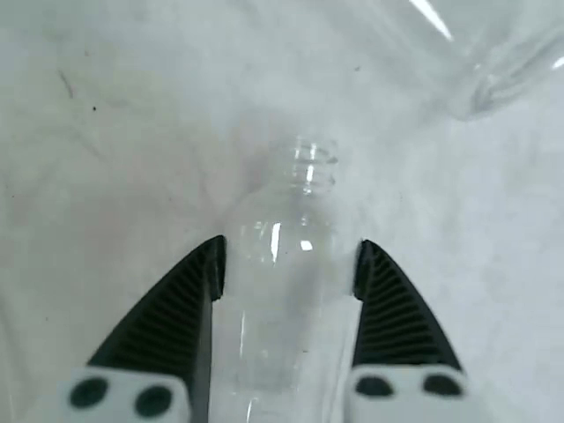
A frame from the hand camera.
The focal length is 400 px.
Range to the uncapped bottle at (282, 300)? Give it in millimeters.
152 mm.

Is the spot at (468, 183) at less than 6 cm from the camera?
No.

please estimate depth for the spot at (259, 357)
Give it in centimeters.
16.2 cm.

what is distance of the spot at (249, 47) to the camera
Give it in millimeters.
122 mm.

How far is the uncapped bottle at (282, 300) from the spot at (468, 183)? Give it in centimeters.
7.8 cm.

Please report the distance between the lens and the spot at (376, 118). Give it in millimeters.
128 mm.

